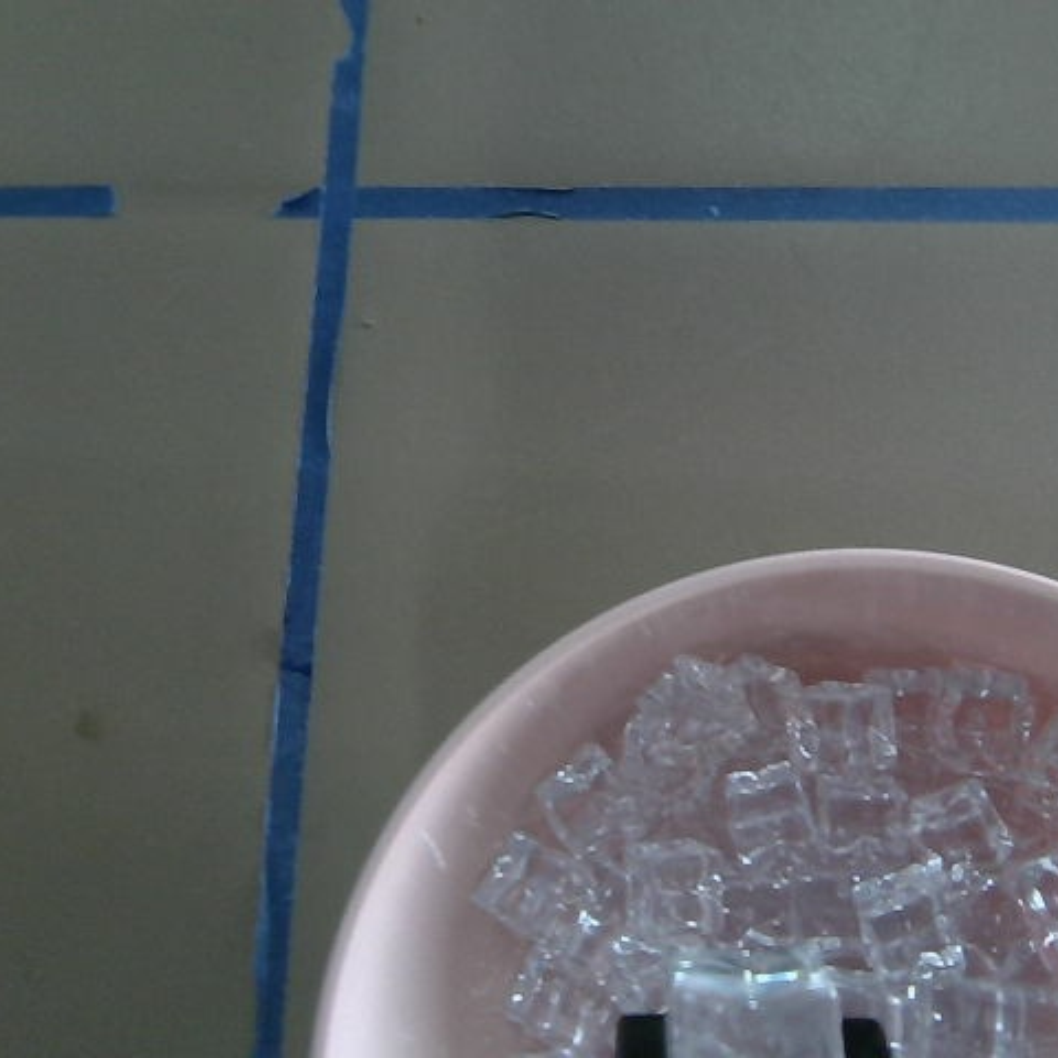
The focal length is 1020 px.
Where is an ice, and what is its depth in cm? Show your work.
Position in the image: (845, 721)
Edge pixels: (790, 727), (893, 727)
Span in the image = 893 - 790 = 103 px
Physical span ≈ 2.4 cm
Depth = focal length · physical span / span in the image = 1020 · 2.4 / 103 = 23.8 cm
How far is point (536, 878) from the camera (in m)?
0.24
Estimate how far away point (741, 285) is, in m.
0.30
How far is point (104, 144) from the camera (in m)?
0.32
